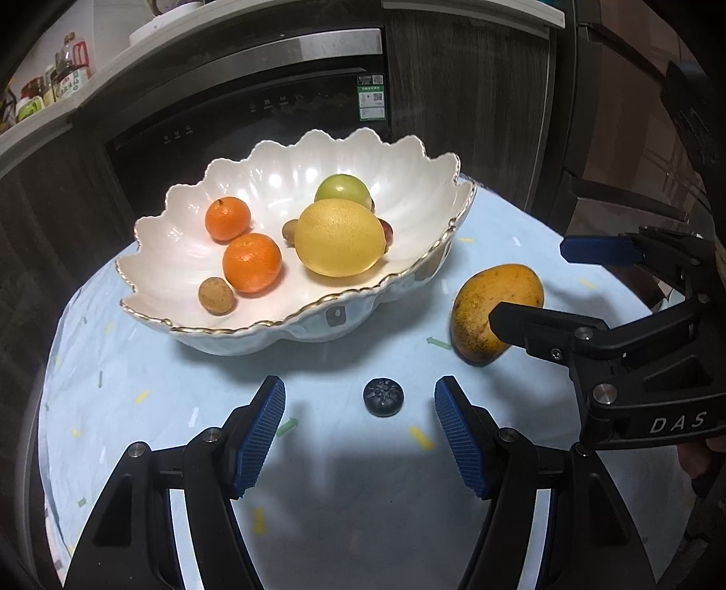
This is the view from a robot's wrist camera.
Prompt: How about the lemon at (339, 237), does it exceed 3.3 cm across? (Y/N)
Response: Y.

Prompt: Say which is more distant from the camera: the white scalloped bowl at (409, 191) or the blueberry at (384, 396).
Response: The white scalloped bowl is deeper.

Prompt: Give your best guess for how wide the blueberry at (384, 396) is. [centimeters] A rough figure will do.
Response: I'd estimate 2 cm.

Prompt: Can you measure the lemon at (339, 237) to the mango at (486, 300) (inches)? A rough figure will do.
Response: My estimate is 4 in.

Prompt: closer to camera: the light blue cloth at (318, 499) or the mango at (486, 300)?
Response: The light blue cloth.

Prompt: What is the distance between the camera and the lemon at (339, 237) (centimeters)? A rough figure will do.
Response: Close to 17 cm.

